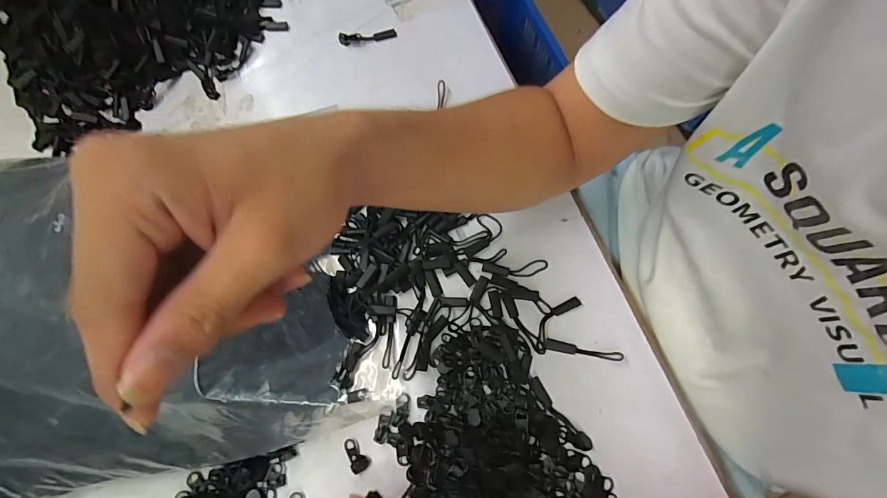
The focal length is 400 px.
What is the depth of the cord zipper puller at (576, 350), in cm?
32.9
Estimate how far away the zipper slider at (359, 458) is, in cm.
31.6
